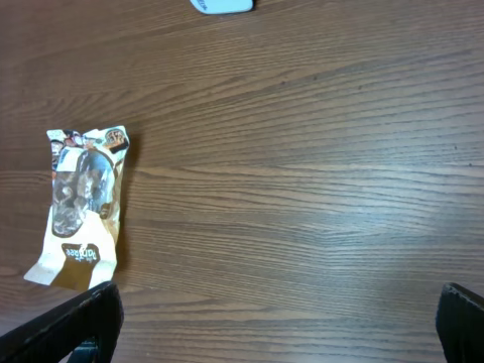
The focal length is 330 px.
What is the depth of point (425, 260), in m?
0.323
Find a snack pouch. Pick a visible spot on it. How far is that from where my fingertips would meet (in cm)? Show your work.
Where the fingertips would meet: pixel (276, 299), depth ~ 9.5 cm
Snack pouch: pixel (75, 265), depth ~ 46.3 cm
Forward = object depth - fingertip depth = 46.3 - 9.5 = 36.8 cm
Right of the fingertips ~ -28.9 cm
Down from the fingertips ~ 8.8 cm
Straight-line distance = sqrt(forward**2 + right**2 + down**2) = sqrt(36.8**2 + (-28.9)**2 + 8.8**2) = 47.6 cm
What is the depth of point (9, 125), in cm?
58.5
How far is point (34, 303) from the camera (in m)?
0.504
